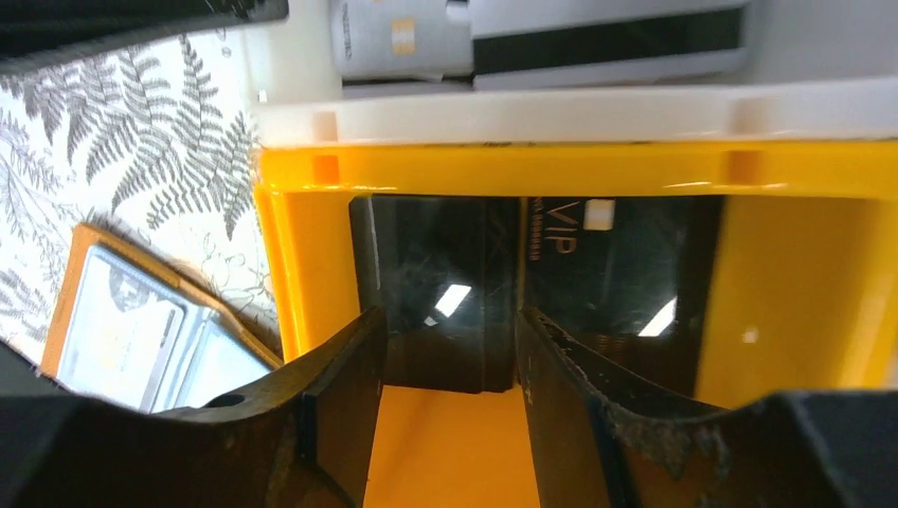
Question: Is the gripper horizontally offset to the right of the glossy black VIP card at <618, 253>?
Answer: nope

Question: In this image, would the large orange plastic compartment bin at <803, 304> be right or left of the glossy black VIP card?
Answer: right

Question: Measured from the camera, is the large orange plastic compartment bin at <803, 304> farther or closer than the glossy black VIP card?
Answer: closer

